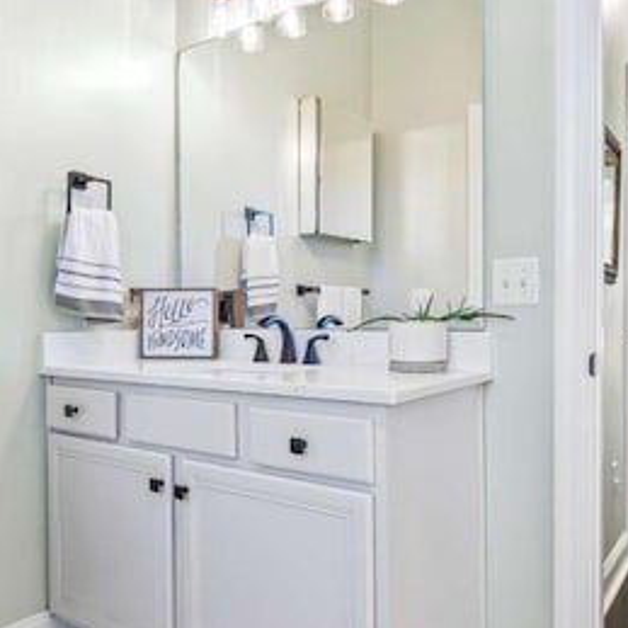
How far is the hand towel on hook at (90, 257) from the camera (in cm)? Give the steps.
Endpoints: (96, 208), (88, 318)
True span ~ 32.5 cm
Span in the image = sqrt((96 - 88)**2 + (318 - 208)**2) = 110 px
Focal length ~ 670 px
Distance = focal length * true span / span in the image = 670 * 32.5 / 110 = 198.0 cm
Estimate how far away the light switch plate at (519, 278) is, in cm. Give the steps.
Endpoints: (490, 281), (541, 281)
True span ~ 12.6 cm
Span in the image = 541 - 490 = 51 px
Distance = focal length * true span / span in the image = 670 * 12.6 / 51 = 165.5 cm
